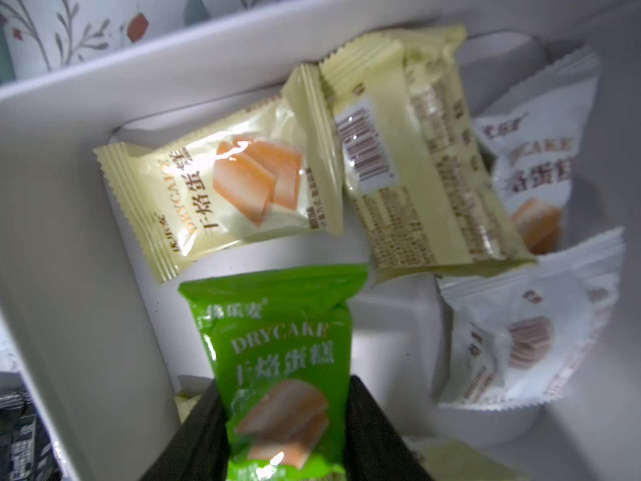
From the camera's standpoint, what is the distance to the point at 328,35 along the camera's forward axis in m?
0.073

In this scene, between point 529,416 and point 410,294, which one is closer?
point 410,294

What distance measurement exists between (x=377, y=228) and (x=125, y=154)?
9.8cm

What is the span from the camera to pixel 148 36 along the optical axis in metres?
0.095

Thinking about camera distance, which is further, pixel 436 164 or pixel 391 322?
pixel 391 322

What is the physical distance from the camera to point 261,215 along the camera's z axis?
98mm

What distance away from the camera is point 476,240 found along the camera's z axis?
0.300ft

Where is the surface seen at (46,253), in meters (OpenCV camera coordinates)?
(-0.087, 0.004, 0.076)

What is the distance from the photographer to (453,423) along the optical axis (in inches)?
5.92

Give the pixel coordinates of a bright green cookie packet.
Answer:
(278,341)

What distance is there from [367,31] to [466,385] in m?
0.131

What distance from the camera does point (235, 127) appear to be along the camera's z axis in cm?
9.0

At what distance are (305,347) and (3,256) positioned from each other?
0.278 feet

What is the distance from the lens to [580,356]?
111 millimetres

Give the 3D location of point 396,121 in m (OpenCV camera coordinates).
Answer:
(0.022, -0.033, 0.083)

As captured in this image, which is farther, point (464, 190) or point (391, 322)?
point (391, 322)

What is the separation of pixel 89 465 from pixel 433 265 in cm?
13.0

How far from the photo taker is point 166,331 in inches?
4.87
